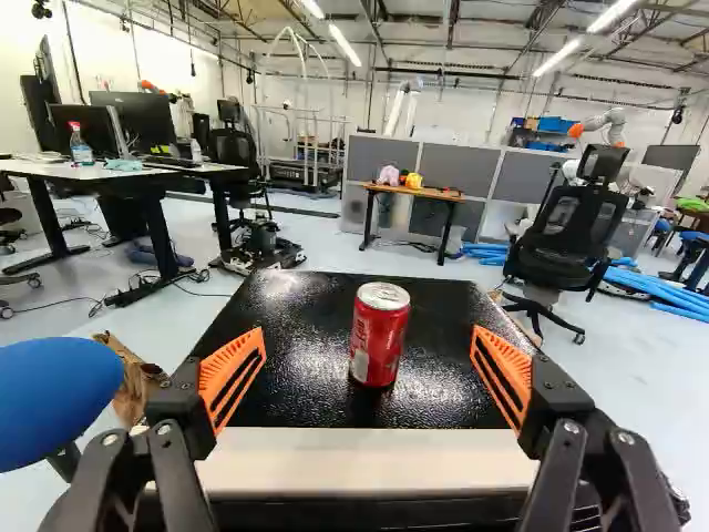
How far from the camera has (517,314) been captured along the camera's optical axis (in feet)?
6.569

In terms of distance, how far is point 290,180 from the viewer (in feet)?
18.086

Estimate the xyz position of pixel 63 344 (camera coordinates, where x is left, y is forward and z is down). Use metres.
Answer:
(0.650, 0.551, 0.142)

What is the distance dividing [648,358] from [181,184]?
322.4 cm

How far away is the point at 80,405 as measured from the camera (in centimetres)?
44.5

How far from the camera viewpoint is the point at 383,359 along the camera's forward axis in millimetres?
285

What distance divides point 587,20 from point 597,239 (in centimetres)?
663.5

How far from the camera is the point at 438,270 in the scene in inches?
103.85

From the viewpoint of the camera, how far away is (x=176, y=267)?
75.00 inches

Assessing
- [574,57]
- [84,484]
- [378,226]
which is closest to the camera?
[84,484]

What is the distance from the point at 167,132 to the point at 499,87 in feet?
23.394

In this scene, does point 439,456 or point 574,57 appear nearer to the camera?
point 439,456

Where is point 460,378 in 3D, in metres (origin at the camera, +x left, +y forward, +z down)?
(-0.117, 0.325, 0.123)

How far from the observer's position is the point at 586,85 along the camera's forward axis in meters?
5.846

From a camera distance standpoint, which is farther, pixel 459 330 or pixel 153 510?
pixel 459 330

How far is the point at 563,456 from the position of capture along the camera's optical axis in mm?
94

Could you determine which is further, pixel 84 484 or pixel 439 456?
pixel 439 456

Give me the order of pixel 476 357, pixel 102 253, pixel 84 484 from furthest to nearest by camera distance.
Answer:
pixel 102 253, pixel 476 357, pixel 84 484

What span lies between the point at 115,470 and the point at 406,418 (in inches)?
9.16

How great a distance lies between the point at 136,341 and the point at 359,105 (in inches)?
277.38

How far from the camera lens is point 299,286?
0.495m

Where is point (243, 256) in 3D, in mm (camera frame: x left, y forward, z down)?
(998, 2163, -177)

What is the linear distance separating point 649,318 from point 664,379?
3.100ft
